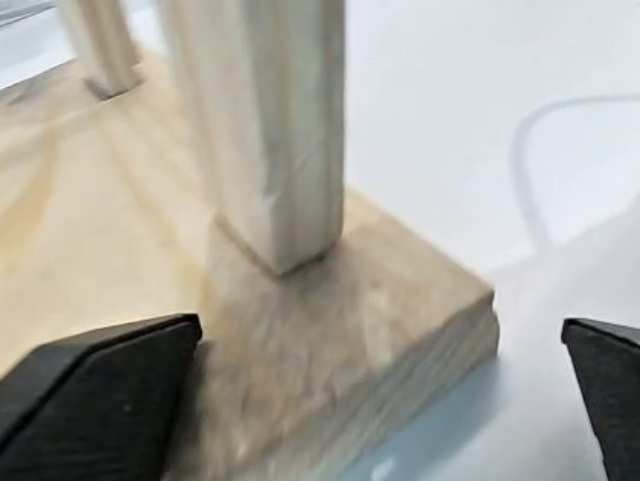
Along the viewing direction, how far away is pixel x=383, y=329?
89 mm.

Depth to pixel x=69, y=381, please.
64 mm.

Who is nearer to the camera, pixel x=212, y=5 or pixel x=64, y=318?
Pixel x=212, y=5.

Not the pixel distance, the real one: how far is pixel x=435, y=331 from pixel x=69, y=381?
61 mm.

